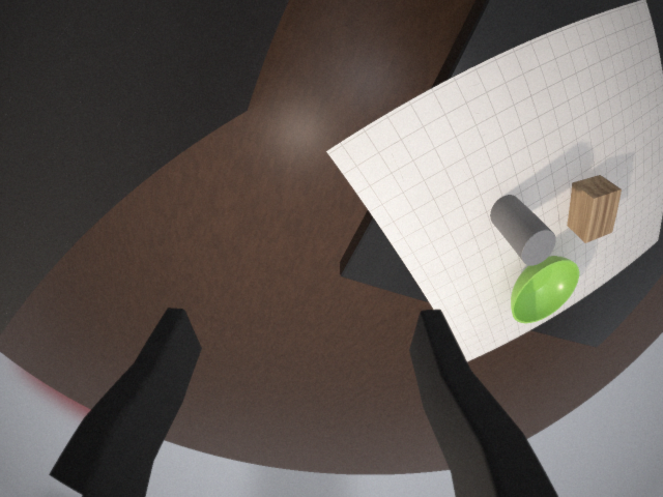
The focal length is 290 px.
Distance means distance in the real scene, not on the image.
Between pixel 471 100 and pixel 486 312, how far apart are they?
0.281m

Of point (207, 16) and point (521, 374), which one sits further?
point (521, 374)

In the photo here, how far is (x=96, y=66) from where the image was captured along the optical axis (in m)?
0.147

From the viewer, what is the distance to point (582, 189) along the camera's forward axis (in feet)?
0.753

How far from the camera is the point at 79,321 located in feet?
4.675

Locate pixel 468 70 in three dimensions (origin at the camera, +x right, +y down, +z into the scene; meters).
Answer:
(0.114, -0.148, 0.192)

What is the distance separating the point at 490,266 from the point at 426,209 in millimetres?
123

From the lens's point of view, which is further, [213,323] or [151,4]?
[213,323]

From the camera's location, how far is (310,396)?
178.5 centimetres

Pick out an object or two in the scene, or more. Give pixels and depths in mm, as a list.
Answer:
- block (593, 207): 219 mm
- cylinder (522, 230): 218 mm
- bowl (543, 289): 331 mm

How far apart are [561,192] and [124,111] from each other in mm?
476

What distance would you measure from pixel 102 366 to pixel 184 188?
202.6cm

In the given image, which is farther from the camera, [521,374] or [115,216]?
[521,374]

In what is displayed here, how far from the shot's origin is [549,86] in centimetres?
19.0

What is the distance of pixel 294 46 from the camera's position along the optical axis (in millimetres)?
678

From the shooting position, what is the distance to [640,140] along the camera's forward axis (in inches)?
7.90

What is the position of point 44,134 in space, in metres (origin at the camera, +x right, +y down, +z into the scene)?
(-0.204, -0.081, 0.122)

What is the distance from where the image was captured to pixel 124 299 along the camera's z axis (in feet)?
4.162
